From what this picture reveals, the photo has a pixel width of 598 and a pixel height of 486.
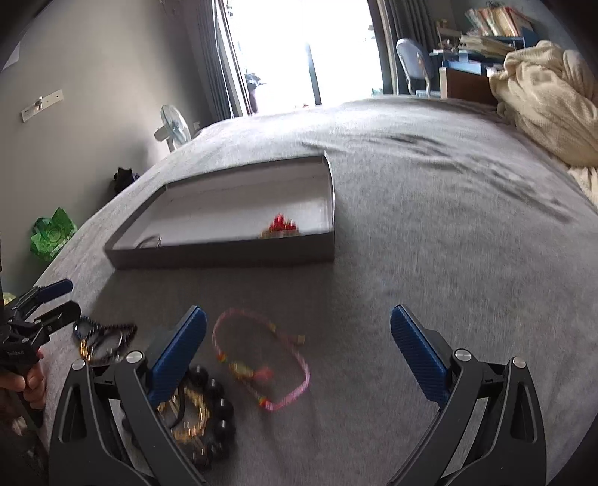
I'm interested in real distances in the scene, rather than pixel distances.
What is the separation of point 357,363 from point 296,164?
0.287 m

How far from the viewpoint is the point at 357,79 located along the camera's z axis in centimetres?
201.0

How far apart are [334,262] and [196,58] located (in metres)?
2.871

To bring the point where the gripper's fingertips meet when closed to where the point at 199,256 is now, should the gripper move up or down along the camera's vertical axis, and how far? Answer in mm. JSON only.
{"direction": "up", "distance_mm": 26}

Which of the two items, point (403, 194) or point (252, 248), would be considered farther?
point (403, 194)

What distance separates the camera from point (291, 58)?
6.802 ft

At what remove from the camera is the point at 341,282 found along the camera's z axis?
0.592 feet

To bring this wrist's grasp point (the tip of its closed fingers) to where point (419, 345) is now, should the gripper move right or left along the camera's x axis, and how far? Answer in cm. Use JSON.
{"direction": "right", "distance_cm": 4.8}

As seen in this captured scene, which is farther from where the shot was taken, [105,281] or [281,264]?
[105,281]

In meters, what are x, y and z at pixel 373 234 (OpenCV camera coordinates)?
(0.075, -0.010, 0.214)

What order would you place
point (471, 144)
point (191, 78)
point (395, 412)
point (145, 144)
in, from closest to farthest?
1. point (395, 412)
2. point (471, 144)
3. point (145, 144)
4. point (191, 78)

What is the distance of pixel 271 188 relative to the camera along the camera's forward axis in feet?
1.086

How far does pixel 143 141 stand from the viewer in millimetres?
1452

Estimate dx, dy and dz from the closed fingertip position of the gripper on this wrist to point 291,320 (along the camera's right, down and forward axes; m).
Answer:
(-0.004, 0.018, 0.032)

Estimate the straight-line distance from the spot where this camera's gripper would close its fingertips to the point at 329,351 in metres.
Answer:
0.039

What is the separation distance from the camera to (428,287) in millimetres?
157

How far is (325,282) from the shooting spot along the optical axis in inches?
7.23

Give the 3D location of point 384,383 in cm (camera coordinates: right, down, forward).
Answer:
(5.3, 8.2, 11.2)

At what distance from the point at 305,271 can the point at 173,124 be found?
1.869 meters

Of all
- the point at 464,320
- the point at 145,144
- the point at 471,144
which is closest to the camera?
the point at 464,320

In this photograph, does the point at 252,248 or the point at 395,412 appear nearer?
the point at 395,412

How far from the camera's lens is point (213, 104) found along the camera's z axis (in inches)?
82.80

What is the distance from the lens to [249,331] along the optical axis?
159mm

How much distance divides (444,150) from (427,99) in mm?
621

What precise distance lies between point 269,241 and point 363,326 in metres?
0.098

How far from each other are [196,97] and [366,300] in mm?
2750

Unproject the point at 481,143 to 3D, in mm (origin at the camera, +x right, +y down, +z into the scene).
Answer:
(479, -263, 406)
